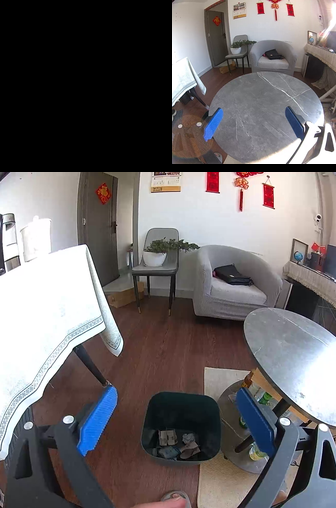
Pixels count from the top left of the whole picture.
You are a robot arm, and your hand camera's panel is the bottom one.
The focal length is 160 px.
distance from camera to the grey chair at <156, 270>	50 in
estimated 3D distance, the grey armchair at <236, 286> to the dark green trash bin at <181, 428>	45 in
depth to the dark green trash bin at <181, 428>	25 in
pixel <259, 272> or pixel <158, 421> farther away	Pixel <259, 272>
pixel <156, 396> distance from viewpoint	19 in
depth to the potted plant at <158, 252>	48 in
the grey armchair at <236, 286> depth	46 in
